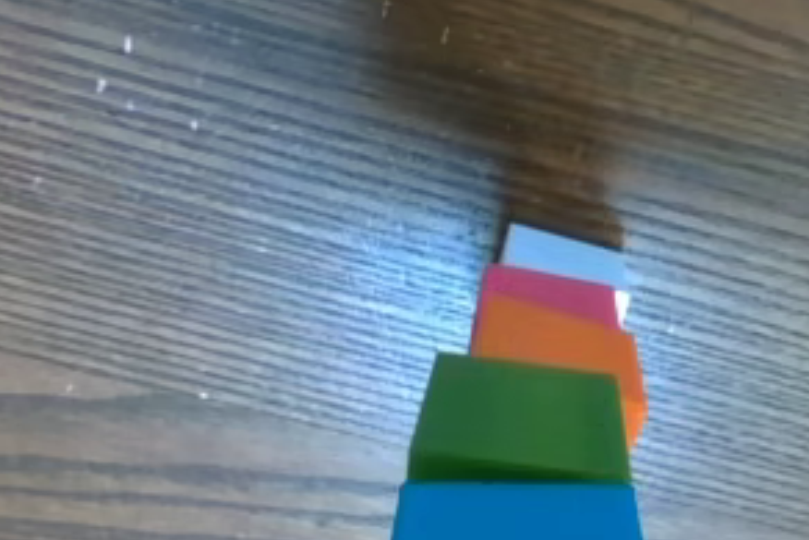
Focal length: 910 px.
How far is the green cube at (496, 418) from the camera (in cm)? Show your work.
Real span: about 2.4 cm
Opposite edges: (420, 417), (622, 420)
Apparent span = sqrt((622 - 420)^2 + (420 - 417)^2) = 202 px
Depth = focal length * real span / apparent span = 910 * 2.4 / 202 = 10.8 cm
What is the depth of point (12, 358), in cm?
21.5
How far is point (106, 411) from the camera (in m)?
0.220
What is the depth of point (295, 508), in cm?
23.0
